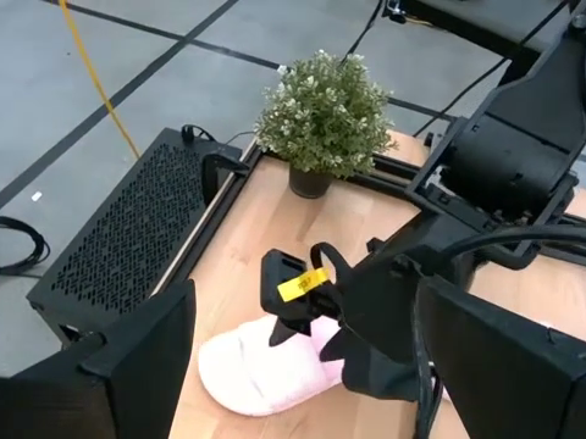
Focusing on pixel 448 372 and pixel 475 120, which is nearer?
pixel 448 372

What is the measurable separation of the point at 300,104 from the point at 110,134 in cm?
162.5

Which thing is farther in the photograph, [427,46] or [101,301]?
[427,46]

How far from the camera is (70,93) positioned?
1.985m

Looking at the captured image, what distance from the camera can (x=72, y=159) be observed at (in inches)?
67.44

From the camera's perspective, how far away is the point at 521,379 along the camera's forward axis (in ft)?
0.230

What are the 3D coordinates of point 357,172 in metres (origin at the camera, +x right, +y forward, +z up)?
(0.105, 0.668, 0.078)

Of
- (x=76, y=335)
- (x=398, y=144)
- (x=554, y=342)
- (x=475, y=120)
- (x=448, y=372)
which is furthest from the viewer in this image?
(x=76, y=335)

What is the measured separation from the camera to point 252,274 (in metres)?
0.530

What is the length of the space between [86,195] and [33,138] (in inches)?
18.17

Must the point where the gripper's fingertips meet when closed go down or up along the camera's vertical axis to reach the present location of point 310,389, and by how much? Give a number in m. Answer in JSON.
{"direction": "down", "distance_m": 0.162}

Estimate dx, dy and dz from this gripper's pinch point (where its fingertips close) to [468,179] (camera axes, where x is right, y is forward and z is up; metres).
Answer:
(0.105, 0.143, 0.045)

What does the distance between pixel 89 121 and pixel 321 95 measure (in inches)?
69.24

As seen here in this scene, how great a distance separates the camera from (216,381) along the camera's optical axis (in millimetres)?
415

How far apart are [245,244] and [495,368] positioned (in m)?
0.495

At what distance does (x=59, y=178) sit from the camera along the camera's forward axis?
163.3 cm

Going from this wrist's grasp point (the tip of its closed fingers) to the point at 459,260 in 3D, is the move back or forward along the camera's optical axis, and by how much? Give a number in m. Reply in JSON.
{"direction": "forward", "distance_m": 0.101}

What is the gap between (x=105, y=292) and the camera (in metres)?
0.773

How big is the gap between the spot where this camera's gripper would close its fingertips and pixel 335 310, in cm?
22.6

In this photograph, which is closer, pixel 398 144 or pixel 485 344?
pixel 485 344

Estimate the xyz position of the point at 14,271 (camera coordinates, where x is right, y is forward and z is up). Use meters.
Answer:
(-0.988, 1.330, -0.184)

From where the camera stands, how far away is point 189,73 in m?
2.213

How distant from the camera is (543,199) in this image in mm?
237

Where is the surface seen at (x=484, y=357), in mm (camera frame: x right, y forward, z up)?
(38, 80, -28)

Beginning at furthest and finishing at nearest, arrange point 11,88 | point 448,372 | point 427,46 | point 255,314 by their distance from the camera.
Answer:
1. point 427,46
2. point 11,88
3. point 255,314
4. point 448,372

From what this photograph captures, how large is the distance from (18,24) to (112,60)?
2.317 feet

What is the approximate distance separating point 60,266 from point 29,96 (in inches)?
62.72
